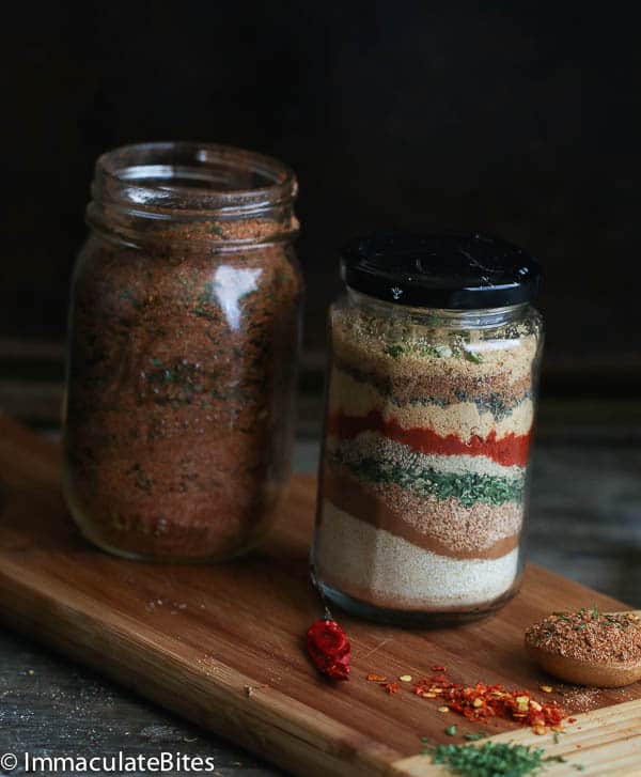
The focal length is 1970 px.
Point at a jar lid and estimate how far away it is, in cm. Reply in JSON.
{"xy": [441, 270], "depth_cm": 61.2}
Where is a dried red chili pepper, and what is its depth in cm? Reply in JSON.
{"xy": [329, 649], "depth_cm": 61.6}
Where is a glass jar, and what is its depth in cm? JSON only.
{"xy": [183, 352], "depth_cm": 64.8}
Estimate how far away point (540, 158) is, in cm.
84.9
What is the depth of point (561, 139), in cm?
84.6
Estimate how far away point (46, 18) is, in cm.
81.4
